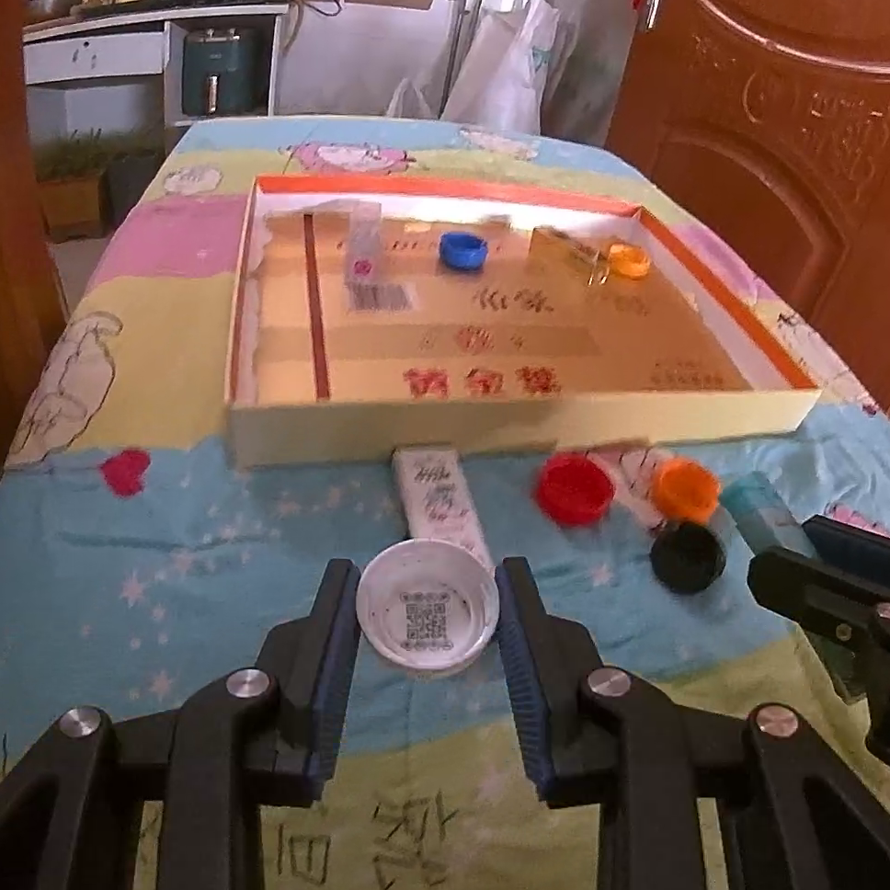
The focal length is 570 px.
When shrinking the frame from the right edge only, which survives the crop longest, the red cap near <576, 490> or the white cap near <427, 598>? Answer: the white cap
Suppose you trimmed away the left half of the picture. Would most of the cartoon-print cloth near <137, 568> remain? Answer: no
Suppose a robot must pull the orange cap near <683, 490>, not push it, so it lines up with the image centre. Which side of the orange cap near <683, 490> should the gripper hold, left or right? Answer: left
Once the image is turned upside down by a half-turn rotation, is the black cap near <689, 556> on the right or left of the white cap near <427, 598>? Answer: left
